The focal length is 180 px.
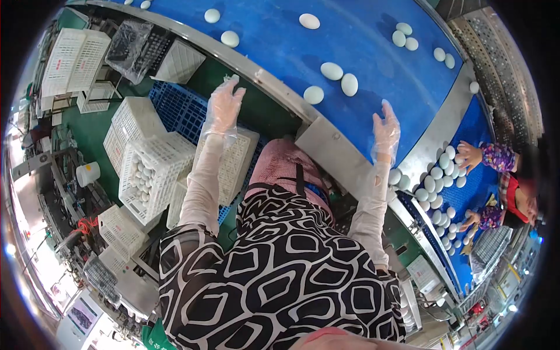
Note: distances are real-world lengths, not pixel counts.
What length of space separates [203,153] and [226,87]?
0.17 metres

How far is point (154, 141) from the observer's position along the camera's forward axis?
972 millimetres

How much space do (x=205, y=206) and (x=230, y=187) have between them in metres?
0.72

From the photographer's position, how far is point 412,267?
1687mm

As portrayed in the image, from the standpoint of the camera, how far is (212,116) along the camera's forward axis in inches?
14.94

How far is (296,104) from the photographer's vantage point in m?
0.42

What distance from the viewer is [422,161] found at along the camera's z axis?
1.548 feet

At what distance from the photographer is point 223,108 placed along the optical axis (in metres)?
0.38

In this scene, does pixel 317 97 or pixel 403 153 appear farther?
pixel 403 153

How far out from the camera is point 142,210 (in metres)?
0.97

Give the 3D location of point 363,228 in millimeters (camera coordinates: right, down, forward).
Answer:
(199, 114, 362)

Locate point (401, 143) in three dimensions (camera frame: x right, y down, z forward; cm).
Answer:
(39.0, -10.9, 45.0)

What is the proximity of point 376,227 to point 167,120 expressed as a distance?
1536mm

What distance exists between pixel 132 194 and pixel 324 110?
1386 mm

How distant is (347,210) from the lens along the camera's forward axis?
70.3 centimetres

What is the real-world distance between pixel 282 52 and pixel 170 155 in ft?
2.92

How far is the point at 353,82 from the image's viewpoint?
38.9cm

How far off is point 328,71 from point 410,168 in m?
0.41

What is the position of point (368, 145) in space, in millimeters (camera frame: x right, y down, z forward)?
(271, -97, 469)
